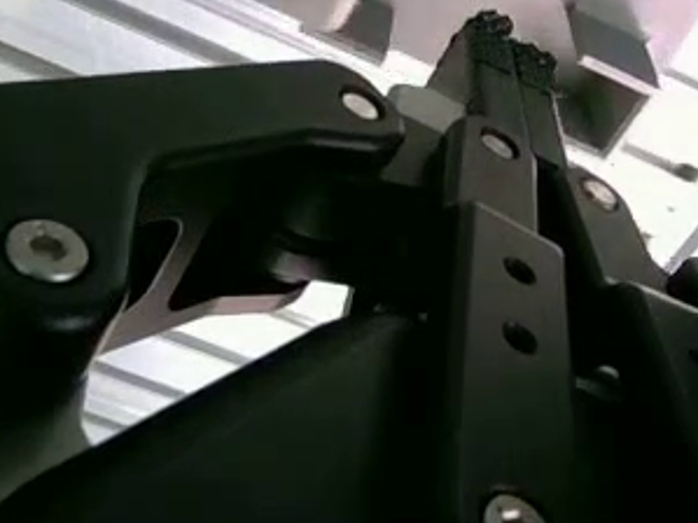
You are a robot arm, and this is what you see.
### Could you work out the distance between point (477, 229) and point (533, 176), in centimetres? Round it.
approximately 2 centimetres

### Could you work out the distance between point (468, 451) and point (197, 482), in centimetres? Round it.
approximately 2 centimetres

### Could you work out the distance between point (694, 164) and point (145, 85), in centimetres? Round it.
approximately 34 centimetres

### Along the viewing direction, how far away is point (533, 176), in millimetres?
approximately 114 millimetres

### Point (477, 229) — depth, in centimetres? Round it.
approximately 9 centimetres

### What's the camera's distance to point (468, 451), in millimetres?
approximately 70 millimetres

